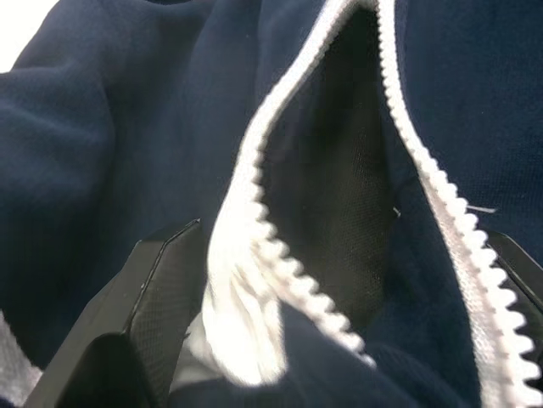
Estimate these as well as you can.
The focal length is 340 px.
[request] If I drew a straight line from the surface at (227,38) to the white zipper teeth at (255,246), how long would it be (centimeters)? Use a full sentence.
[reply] A straight line from the surface at (227,38) to the white zipper teeth at (255,246) would be 8.4 cm long.
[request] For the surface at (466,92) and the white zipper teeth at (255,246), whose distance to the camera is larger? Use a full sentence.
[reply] In this photo, of the surface at (466,92) and the white zipper teeth at (255,246), the more distant one is the surface at (466,92).
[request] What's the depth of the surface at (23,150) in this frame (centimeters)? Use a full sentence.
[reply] The distance from the camera to the surface at (23,150) is 7.8 cm.
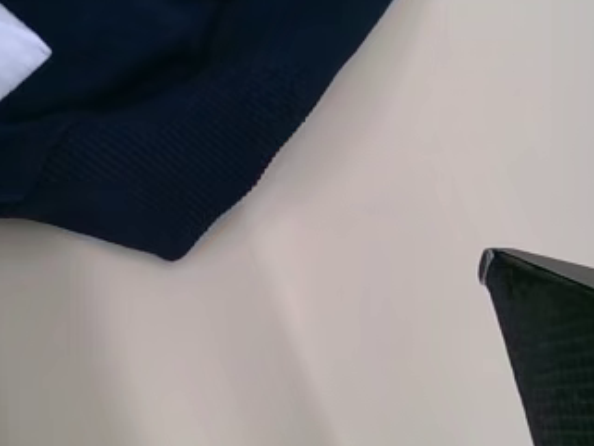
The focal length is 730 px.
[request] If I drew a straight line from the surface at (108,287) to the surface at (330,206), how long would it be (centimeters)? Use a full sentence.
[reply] A straight line from the surface at (108,287) to the surface at (330,206) would be 6.2 cm long.
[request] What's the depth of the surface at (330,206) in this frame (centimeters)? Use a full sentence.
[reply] The distance from the camera to the surface at (330,206) is 19.6 cm.
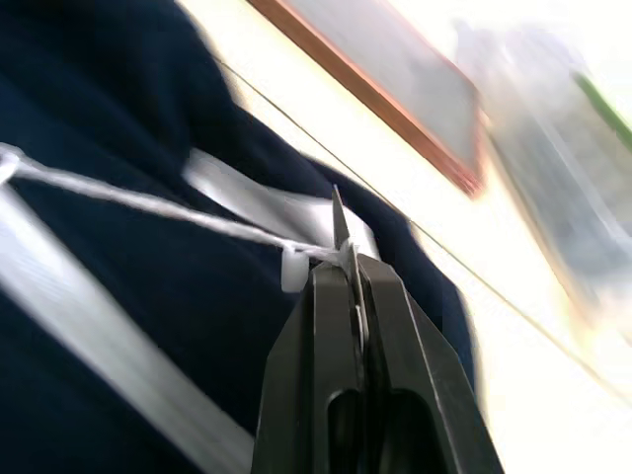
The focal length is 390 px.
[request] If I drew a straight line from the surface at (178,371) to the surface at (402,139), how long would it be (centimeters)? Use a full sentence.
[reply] A straight line from the surface at (178,371) to the surface at (402,139) would be 23.1 cm long.
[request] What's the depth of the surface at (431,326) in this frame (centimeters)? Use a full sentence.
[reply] The distance from the camera to the surface at (431,326) is 7.1 cm.
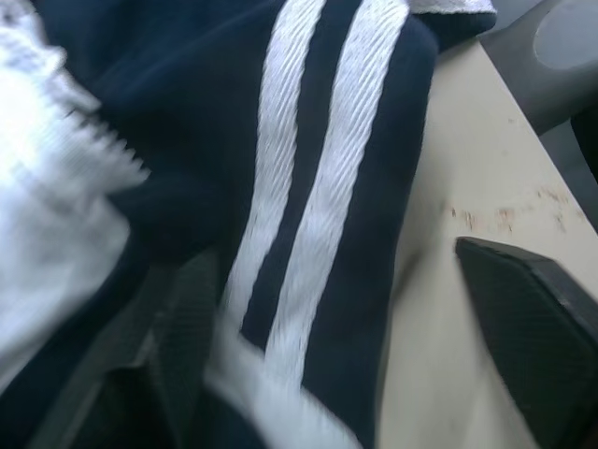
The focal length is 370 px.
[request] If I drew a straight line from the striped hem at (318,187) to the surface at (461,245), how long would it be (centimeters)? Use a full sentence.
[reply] A straight line from the striped hem at (318,187) to the surface at (461,245) would be 4.6 cm long.
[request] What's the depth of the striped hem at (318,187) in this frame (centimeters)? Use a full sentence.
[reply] The distance from the camera to the striped hem at (318,187) is 8.9 cm.
